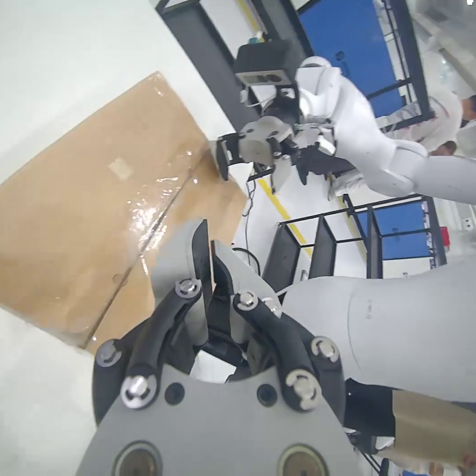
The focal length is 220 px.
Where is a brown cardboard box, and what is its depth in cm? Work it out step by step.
Location: (49, 247)
Edge pixels: (36, 156), (132, 263)
Size in the image = √((132 − 36)² + (263 − 156)²) = 144 px
True size ≈ 12.0 cm
Distance = focal length × true size ÷ size in the image = 220 × 12.0 ÷ 144 = 18.3 cm
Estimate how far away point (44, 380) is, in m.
0.271
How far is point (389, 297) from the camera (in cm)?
38.4
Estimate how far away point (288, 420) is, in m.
0.051
